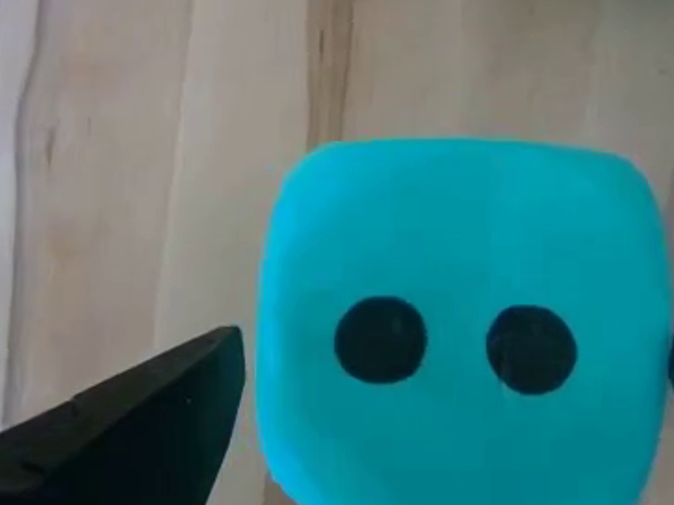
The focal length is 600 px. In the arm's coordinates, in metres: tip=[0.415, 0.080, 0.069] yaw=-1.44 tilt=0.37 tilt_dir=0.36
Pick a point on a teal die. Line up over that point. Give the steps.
Teal die: at (461, 366)
Spot straight below the gripper: (462, 348)
Offset right in the picture ≈ 0.000 m
Offset up in the picture ≈ -0.003 m
Picture right, in the arm's axes = (cos(yaw), sin(yaw)) = (cos(-1.44), sin(-1.44)) = (0.130, -0.991)
Picture up, in the arm's axes = (-sin(yaw), cos(yaw)) = (0.991, 0.130)
Move = offset right × picture right + offset up × picture up = 0.000 × (0.130, -0.991) + (-0.003) × (0.991, 0.130) = (-0.003, 0.000) m
Target = tip + move = (0.415, 0.080) + (-0.003, 0.000) = (0.412, 0.080) m
Distance to move = √((-0.003)² + 0.000²) = 0.003 m
Lined up to begin with (within 0.02 m)? 0.003 < 0.02, so yes
